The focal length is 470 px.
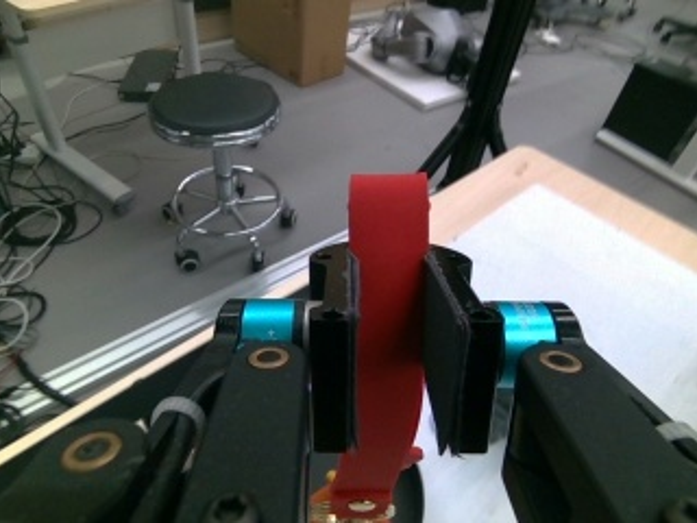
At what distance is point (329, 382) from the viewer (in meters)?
0.08

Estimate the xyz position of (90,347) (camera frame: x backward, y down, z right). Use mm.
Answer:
(-1130, 209, -626)

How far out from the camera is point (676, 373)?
474 mm

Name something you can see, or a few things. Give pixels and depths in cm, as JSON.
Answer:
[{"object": "red strap", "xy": [390, 317], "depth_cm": 10.1}]

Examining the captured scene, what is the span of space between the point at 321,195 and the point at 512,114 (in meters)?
1.12

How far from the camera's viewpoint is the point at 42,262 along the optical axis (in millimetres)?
1296

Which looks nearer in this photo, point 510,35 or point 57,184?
point 510,35

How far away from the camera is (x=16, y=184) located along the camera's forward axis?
1491mm

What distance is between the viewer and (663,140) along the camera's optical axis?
75.19 inches

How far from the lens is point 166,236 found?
4.639ft

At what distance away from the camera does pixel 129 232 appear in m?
1.41

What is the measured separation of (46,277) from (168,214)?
0.37m

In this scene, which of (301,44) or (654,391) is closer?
(654,391)

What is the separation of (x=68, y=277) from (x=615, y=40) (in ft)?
10.98

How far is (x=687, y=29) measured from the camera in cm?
297.8

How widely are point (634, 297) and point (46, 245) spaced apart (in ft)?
4.69

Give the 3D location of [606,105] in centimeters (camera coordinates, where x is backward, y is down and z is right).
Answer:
(-234.4, -77.0, 127.4)

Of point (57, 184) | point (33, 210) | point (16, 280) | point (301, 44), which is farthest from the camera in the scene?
point (301, 44)
